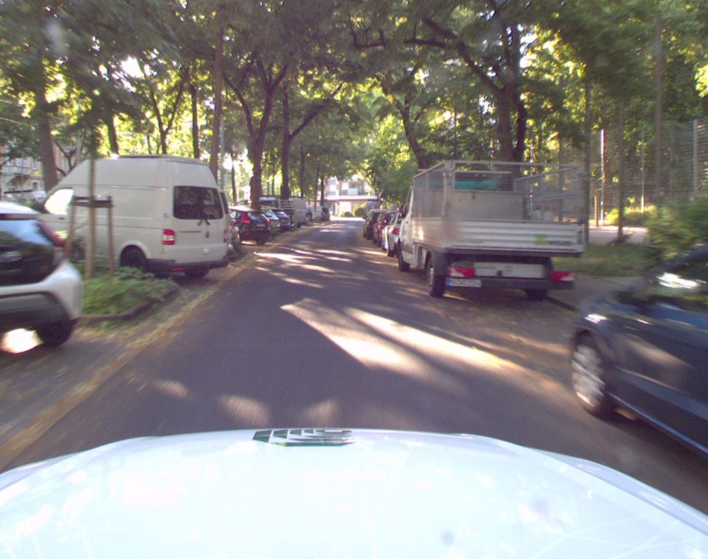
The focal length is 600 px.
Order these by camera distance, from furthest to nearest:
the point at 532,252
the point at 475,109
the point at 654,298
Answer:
the point at 475,109
the point at 532,252
the point at 654,298

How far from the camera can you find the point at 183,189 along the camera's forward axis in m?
11.2

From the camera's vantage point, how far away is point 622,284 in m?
4.21

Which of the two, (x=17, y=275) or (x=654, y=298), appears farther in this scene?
(x=17, y=275)

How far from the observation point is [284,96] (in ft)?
122

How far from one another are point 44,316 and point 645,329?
508cm

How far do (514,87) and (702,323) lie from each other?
17667mm

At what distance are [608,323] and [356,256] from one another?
14.7 meters

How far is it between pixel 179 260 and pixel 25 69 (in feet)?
14.0

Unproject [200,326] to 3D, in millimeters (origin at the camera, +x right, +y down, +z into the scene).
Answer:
(-2010, 579, 7744)

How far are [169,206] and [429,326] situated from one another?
558cm

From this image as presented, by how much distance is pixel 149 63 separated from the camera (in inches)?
357

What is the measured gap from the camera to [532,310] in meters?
9.83

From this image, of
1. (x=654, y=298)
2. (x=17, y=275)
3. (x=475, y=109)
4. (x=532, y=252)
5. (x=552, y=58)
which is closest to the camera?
(x=654, y=298)

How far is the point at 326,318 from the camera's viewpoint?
8.32 meters

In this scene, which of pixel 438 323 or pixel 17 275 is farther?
pixel 438 323

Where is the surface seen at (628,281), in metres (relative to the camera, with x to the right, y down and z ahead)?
(1.76, -0.01, 4.19)

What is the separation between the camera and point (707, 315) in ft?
11.6

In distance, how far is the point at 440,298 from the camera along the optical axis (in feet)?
34.4

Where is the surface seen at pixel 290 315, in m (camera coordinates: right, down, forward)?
(-0.93, 0.48, 8.51)

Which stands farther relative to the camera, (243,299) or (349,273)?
(349,273)

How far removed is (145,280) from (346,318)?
3186mm

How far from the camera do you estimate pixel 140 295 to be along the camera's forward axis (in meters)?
8.57
